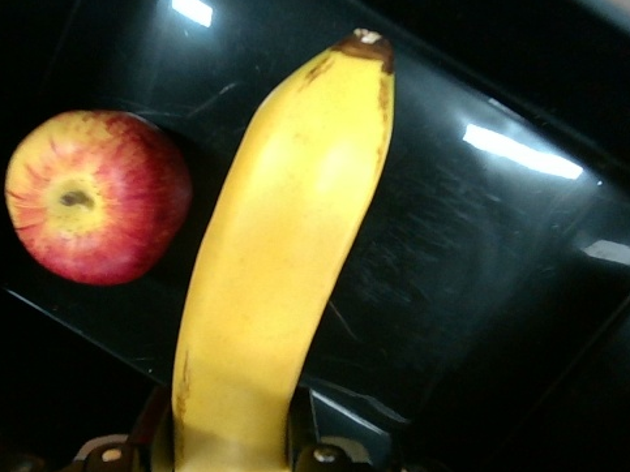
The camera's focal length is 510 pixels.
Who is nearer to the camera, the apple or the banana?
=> banana
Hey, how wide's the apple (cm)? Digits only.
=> 7.3
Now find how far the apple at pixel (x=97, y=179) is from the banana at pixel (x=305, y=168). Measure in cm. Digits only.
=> 10.9
